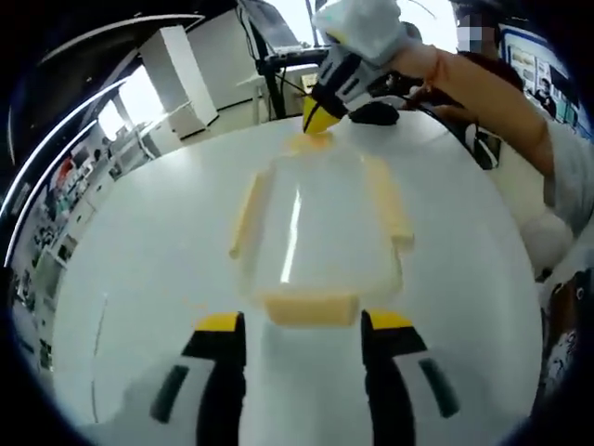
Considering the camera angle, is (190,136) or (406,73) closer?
(406,73)

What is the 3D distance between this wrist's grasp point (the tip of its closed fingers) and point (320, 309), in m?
0.021

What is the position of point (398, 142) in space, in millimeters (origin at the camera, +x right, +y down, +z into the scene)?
(145, -117, 245)

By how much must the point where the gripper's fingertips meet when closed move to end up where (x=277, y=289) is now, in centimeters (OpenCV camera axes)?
(-1.6, 0.3, 2.5)

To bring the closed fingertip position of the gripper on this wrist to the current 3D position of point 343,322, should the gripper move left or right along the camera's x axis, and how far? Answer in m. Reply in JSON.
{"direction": "right", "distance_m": 0.033}

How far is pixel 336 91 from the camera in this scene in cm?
18.4

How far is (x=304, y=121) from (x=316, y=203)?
11.4 cm

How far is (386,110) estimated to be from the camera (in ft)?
0.900

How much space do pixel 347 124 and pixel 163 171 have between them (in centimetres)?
43.7

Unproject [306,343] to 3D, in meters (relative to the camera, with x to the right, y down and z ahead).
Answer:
(0.004, 0.084, 0.118)

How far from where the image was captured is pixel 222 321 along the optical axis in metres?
0.089

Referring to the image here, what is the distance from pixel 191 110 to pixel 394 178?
3868mm

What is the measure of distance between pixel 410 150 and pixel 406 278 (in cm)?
18.9

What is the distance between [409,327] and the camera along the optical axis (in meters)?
0.078

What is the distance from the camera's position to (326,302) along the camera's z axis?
0.431 ft

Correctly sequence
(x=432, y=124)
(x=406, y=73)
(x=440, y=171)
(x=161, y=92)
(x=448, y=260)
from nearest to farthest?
(x=448, y=260)
(x=406, y=73)
(x=440, y=171)
(x=432, y=124)
(x=161, y=92)

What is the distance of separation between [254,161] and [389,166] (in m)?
0.196

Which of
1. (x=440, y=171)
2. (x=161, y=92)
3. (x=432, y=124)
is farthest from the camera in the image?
(x=161, y=92)

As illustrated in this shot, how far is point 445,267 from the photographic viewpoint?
4.92 inches

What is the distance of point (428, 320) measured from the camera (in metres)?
0.105

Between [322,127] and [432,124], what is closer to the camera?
[322,127]

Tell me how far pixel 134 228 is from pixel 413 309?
42.6 centimetres

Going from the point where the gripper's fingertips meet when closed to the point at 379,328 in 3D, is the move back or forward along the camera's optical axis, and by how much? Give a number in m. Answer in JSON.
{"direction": "back", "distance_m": 0.042}

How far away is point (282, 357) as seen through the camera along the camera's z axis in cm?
11.4

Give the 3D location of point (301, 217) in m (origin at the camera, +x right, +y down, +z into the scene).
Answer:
(0.001, -0.004, 0.192)

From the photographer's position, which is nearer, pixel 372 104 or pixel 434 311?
pixel 434 311

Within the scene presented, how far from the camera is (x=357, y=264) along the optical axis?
0.148 metres
